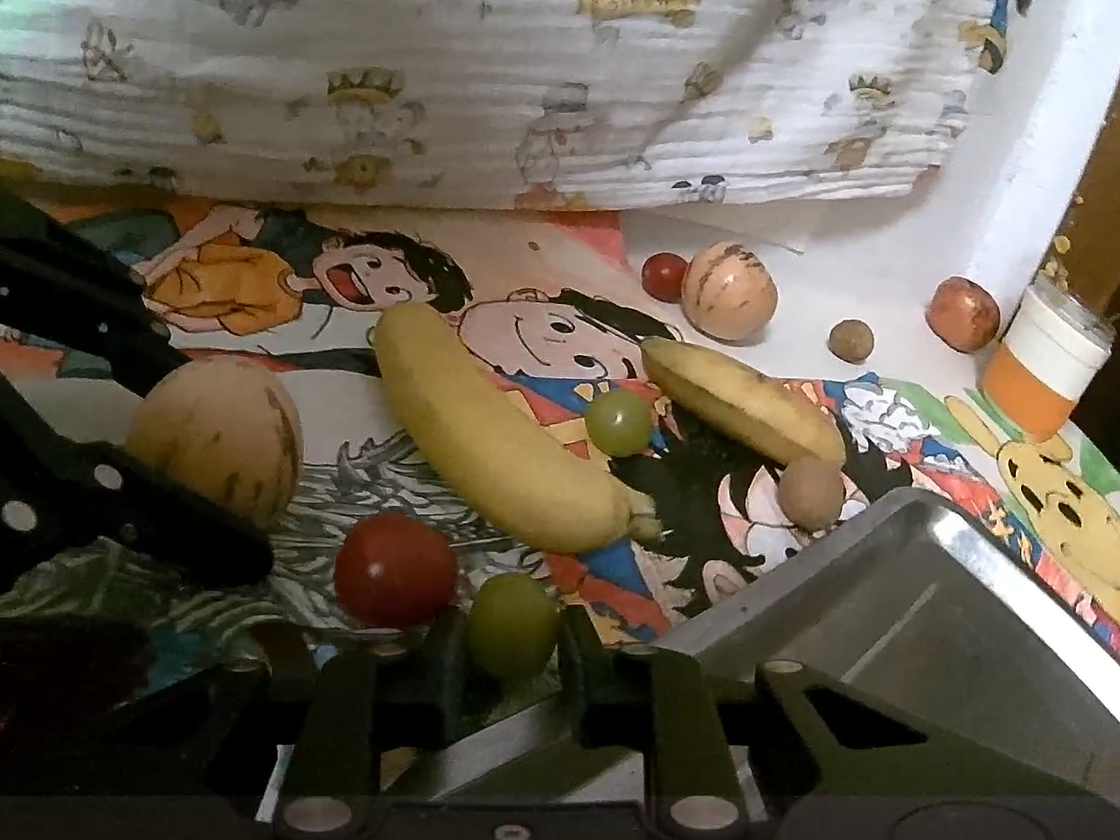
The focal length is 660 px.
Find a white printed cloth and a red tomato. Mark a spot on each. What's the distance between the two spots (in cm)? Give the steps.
White printed cloth: at (417, 34), depth ≈ 25.7 cm
Red tomato: at (397, 570), depth ≈ 15.8 cm
Offset in the image plane ≈ 22.6 cm
Depth offset = 25.7 - 15.8 = 9.9 cm
Distance = √(offset in the image plane² + depth offset²) = √(22.6² + 9.9²) = 24.7 cm
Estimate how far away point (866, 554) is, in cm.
23.3
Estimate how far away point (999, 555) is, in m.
0.244
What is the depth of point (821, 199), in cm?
38.2
